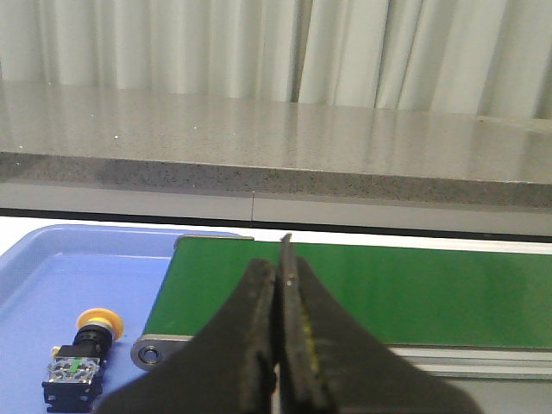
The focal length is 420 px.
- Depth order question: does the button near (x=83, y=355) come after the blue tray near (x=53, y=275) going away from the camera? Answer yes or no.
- no
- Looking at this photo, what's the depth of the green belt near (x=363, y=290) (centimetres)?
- 36.9cm
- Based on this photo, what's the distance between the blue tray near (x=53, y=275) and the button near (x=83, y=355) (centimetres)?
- 17.4cm
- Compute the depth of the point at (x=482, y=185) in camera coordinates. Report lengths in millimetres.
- 597mm
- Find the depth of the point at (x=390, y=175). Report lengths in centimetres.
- 59.0cm
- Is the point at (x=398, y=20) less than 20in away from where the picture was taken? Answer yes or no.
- no
